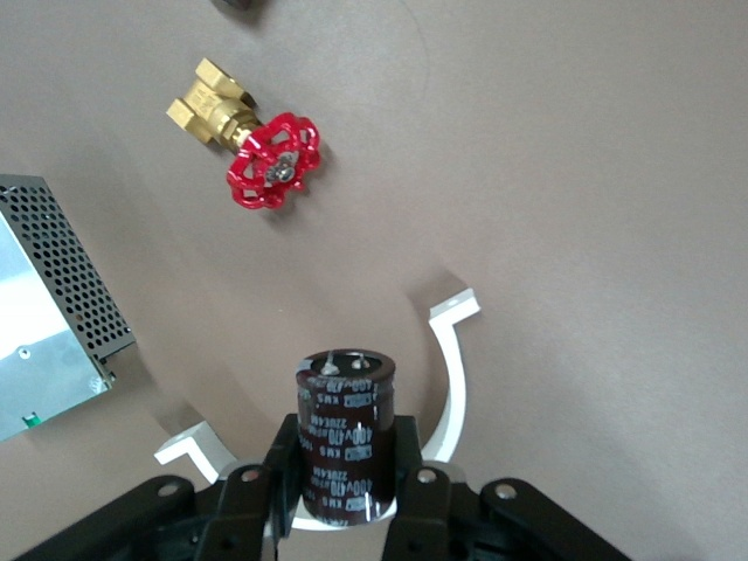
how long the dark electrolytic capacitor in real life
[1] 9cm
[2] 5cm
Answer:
2
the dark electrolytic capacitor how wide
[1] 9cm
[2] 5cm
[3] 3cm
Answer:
3
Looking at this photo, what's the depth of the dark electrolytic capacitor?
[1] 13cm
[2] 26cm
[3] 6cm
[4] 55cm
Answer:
1
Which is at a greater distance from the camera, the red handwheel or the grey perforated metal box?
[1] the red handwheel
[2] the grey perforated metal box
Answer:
2
